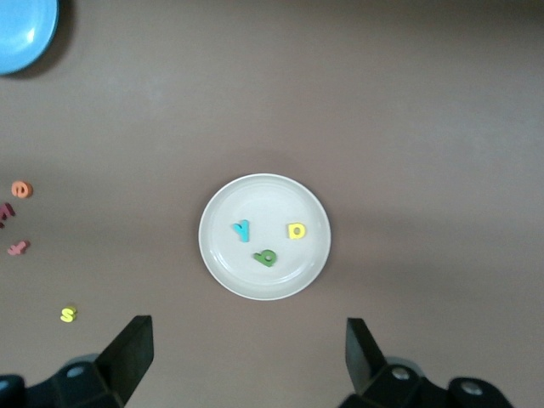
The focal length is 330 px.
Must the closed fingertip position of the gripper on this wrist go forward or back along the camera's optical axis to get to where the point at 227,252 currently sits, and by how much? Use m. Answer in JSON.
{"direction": "forward", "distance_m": 0.356}

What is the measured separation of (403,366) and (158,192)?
0.47 metres

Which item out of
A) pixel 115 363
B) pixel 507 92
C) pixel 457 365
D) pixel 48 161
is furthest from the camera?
pixel 457 365

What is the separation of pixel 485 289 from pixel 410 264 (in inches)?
5.20

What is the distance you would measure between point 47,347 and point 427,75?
0.76 metres

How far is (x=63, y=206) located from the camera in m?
0.52

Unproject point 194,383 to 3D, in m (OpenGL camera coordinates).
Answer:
(-0.140, -0.312, -0.570)

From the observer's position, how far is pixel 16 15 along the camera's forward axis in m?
0.47

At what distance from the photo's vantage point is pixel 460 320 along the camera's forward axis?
537mm

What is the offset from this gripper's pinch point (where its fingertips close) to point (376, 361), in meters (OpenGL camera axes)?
(0.046, 0.005, 0.050)

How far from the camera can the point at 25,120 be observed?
1.636 feet

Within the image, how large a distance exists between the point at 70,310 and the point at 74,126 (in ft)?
1.00

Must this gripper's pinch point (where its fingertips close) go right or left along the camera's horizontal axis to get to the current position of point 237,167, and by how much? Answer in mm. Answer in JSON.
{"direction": "left", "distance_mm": 45}

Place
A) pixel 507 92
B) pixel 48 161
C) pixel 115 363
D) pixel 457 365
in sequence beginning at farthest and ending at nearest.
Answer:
pixel 457 365 > pixel 48 161 > pixel 507 92 > pixel 115 363

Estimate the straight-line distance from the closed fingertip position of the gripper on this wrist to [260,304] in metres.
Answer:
0.39

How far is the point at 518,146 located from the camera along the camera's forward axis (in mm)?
489

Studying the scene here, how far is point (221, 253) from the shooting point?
0.52m

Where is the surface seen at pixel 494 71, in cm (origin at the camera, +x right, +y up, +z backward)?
(31.9, 19.4, -47.3)

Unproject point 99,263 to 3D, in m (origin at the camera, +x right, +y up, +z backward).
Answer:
(-0.288, -0.096, -0.537)

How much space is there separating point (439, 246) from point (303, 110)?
0.30 metres

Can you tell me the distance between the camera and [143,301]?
21.51 inches

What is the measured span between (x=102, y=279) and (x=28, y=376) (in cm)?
23.7

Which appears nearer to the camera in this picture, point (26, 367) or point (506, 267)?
point (506, 267)

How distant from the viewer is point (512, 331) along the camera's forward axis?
53.8cm

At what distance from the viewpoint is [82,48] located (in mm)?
480

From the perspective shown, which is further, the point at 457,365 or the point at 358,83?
the point at 457,365

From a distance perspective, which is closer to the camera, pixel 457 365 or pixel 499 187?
pixel 499 187
